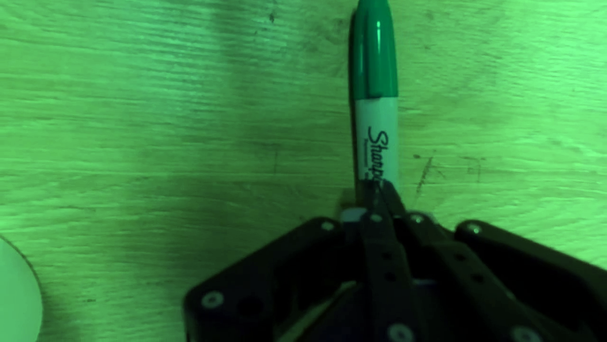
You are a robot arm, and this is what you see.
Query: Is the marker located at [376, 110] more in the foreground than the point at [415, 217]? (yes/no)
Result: no
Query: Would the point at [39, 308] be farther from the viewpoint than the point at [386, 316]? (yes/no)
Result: yes
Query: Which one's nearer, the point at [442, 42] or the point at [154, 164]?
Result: the point at [154, 164]
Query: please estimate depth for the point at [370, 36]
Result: 0.172 meters
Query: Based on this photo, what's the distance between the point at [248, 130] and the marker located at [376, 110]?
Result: 0.066 meters
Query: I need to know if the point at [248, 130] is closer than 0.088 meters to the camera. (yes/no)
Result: no
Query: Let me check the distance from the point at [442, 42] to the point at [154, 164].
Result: 0.170 meters
